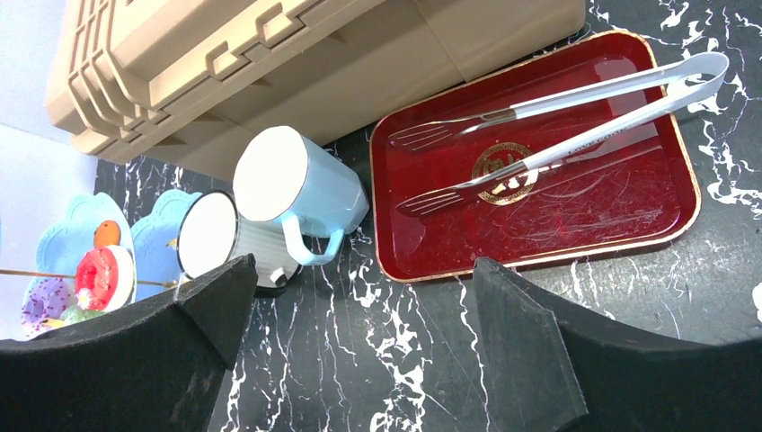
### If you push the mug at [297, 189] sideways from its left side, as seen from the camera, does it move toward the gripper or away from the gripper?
Toward the gripper

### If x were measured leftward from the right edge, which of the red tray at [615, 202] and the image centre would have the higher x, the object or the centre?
The centre

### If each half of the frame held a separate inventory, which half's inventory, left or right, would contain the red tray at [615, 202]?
Right

